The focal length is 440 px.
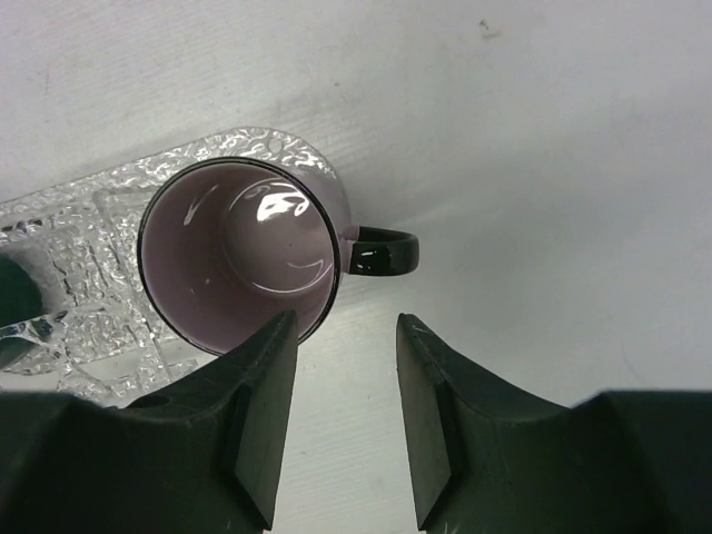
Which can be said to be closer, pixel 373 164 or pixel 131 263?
pixel 131 263

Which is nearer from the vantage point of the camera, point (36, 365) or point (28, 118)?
point (28, 118)

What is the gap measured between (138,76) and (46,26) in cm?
6.1

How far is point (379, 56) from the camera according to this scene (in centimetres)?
24.7

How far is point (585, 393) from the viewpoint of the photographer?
0.279 metres

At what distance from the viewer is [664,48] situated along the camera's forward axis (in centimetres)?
23.6

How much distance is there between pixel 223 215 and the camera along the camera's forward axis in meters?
0.255

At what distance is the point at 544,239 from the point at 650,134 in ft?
0.267

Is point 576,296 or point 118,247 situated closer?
point 118,247

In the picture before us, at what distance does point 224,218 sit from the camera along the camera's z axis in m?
0.257

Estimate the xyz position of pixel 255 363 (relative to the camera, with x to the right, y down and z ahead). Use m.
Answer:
(-0.021, 0.021, 0.095)

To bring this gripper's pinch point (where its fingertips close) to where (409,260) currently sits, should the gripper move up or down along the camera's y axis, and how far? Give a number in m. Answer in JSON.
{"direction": "up", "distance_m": 0.021}

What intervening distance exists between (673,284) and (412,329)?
225mm

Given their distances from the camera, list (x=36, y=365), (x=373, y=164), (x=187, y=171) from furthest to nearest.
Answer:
1. (x=36, y=365)
2. (x=373, y=164)
3. (x=187, y=171)

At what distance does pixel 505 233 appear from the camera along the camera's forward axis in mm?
262

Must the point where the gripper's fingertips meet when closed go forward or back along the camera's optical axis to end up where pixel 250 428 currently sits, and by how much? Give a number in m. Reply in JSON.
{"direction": "back", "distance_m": 0.068}

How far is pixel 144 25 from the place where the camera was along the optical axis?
25.3cm

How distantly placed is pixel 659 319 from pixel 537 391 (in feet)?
0.279

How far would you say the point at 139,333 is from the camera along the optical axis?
0.671 ft

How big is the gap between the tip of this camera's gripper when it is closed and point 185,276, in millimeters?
112

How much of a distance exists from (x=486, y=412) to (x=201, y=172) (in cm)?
16.2

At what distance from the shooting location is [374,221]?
0.266m

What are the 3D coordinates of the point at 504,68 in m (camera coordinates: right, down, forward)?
(0.084, -0.110, 0.243)

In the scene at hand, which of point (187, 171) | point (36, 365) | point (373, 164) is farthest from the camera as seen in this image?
point (36, 365)

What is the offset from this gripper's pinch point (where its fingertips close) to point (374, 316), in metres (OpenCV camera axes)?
(0.016, 0.014, 0.130)

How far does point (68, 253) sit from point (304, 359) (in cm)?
16.9

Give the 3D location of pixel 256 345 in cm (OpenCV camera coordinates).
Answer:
(-2.4, 2.0, 10.8)
